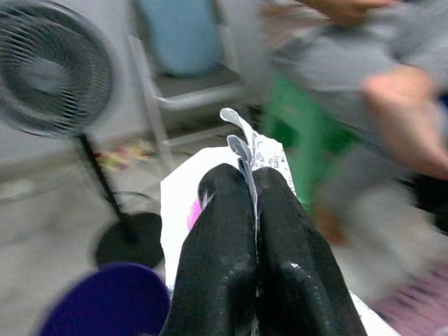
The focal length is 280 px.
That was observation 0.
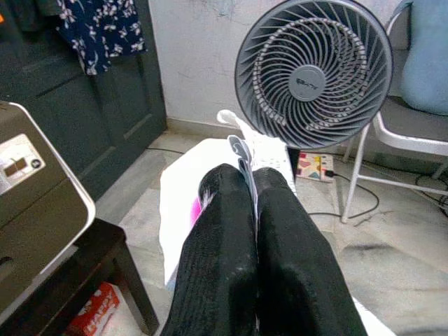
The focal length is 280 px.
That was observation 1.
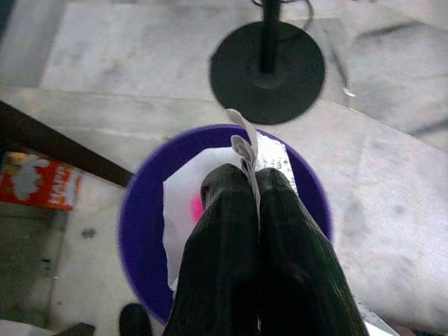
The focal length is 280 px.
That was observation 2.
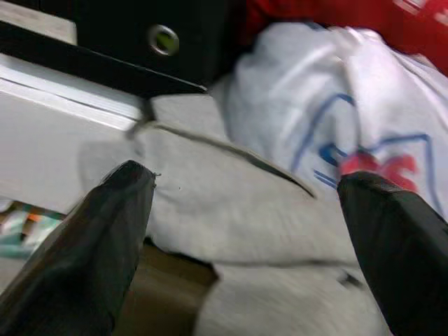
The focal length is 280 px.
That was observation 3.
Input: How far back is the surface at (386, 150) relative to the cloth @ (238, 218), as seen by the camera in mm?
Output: It's 39 mm deeper.
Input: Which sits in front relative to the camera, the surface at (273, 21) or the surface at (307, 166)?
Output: The surface at (307, 166) is nearer.
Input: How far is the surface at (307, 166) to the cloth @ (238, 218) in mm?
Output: They're about 91 mm apart.
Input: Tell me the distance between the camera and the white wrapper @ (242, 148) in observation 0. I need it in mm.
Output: Depth: 109 mm.
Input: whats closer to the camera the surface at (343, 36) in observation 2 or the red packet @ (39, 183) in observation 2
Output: The red packet @ (39, 183) in observation 2.
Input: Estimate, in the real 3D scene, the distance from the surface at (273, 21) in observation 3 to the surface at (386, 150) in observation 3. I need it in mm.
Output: Roughly 214 mm in a straight line.
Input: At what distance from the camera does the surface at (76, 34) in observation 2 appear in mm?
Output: About 799 mm from the camera.
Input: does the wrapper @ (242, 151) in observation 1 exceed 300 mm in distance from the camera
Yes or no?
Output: No.
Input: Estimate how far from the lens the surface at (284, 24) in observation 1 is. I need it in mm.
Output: Depth: 455 mm.
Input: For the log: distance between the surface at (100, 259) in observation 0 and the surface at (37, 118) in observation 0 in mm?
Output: I'd say 536 mm.
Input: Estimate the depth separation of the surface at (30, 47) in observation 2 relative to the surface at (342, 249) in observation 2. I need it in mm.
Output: Looks like 199 mm.
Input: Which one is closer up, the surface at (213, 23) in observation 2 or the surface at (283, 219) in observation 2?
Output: The surface at (283, 219) in observation 2.
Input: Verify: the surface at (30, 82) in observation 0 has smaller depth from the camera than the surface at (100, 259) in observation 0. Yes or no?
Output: Yes.
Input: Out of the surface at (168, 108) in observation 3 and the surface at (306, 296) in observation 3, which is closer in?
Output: The surface at (306, 296) in observation 3 is the nearer one.
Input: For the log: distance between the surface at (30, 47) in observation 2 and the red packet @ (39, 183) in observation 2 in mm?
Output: ~454 mm
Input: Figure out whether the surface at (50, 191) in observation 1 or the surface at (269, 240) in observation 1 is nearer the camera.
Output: The surface at (269, 240) in observation 1.
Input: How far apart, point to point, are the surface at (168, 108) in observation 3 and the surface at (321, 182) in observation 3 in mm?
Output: approx 150 mm
